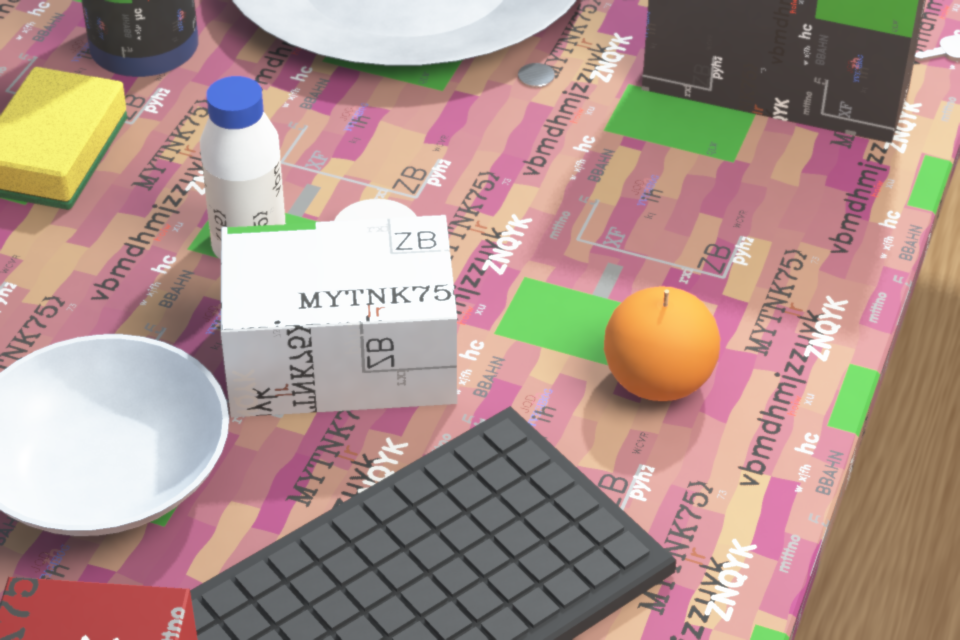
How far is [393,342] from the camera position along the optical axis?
106.6 centimetres

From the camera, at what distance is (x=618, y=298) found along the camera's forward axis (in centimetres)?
116.1

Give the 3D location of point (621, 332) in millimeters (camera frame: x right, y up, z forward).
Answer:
(73, -6, 1077)

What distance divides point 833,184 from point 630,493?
275 millimetres

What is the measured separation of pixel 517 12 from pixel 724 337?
30.5cm

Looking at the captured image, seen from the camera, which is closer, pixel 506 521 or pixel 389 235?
pixel 506 521

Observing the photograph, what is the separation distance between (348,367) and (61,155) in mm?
247

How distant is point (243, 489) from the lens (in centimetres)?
106.1

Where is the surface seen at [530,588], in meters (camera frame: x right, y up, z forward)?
(0.024, -0.129, 0.997)

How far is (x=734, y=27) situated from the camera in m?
1.238

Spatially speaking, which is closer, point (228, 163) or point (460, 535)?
point (460, 535)

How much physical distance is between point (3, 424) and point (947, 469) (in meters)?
1.465

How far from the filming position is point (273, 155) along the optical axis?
1.137 m

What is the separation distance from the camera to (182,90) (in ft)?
4.239

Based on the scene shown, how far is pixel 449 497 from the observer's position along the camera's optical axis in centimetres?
103.9

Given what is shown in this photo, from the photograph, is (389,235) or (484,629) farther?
(389,235)

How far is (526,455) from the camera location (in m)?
1.055
